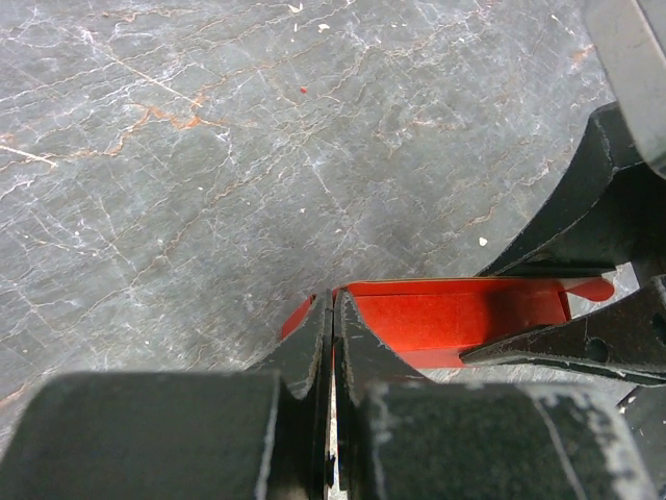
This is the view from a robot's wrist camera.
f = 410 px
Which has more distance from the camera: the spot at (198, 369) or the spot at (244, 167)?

The spot at (244, 167)

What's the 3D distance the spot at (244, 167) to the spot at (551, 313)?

19.1 centimeters

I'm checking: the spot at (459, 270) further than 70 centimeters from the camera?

No

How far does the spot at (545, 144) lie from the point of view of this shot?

35.5 centimeters

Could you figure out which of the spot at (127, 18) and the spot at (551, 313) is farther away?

The spot at (127, 18)

